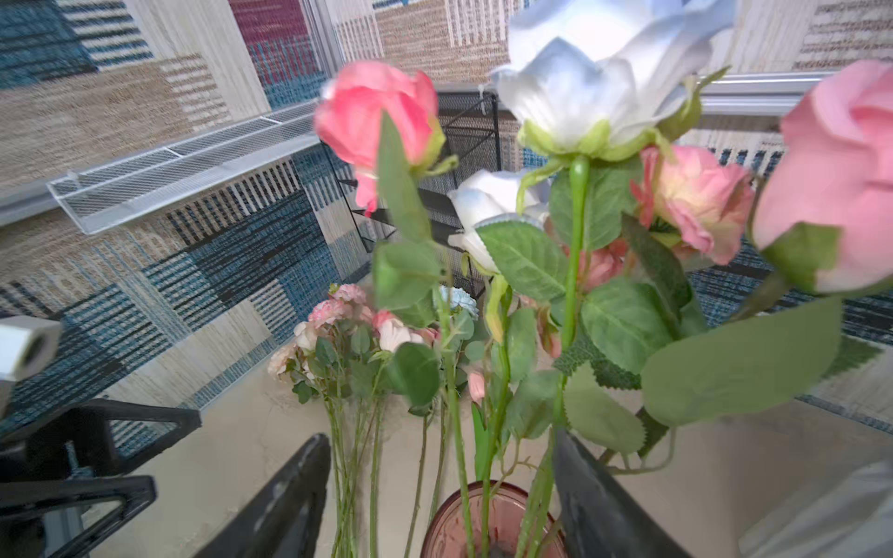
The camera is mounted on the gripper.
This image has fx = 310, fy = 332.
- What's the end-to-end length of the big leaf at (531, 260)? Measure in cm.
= 4
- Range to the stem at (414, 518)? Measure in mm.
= 411
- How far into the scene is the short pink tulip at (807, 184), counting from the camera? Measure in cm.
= 9
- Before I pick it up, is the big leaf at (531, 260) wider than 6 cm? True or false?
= False.
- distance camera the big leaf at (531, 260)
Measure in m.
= 0.16
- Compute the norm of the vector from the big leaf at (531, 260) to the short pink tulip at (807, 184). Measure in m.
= 0.09
